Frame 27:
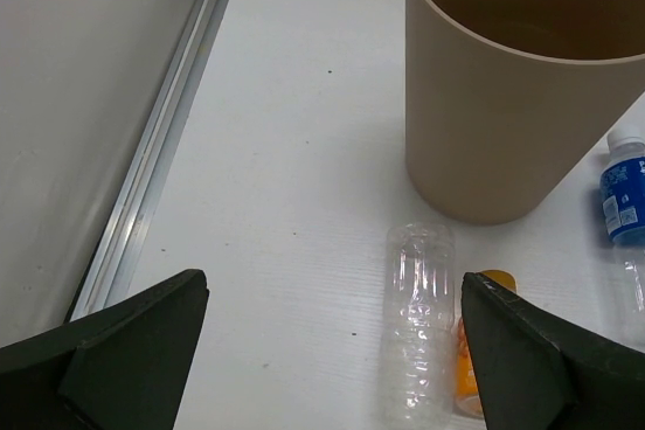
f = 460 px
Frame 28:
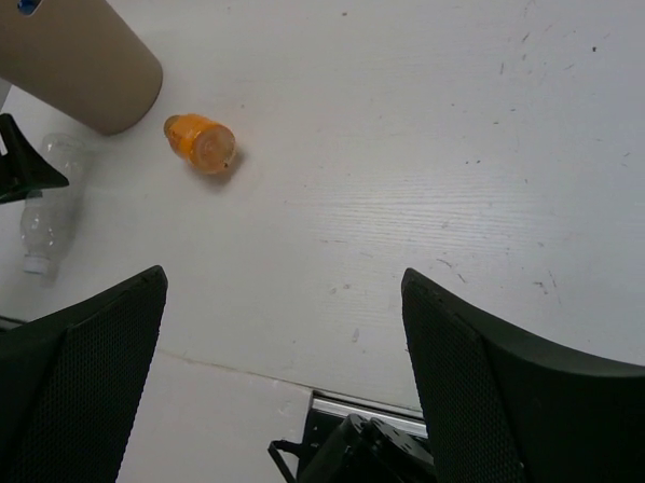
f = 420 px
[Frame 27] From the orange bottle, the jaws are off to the left as seen in the photo.
